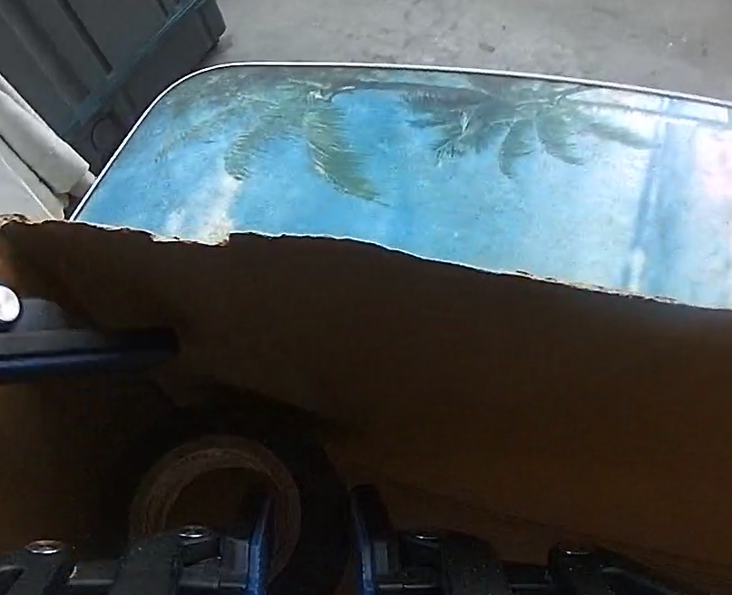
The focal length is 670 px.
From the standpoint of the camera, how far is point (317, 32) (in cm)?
123.4

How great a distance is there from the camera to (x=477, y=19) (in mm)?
1138

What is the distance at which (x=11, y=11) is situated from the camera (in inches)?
30.28

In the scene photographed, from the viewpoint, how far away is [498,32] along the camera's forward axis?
1.108 m

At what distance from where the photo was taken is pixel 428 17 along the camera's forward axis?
3.848ft

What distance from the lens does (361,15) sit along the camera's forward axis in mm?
1224

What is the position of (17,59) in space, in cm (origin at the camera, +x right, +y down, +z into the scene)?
(-48.0, -34.2, 80.8)

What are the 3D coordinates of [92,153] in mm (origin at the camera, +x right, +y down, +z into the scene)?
(-427, -232, 981)

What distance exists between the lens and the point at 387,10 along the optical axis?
1214mm

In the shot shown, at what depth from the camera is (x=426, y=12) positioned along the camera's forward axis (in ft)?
3.881

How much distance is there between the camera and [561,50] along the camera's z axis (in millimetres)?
1054
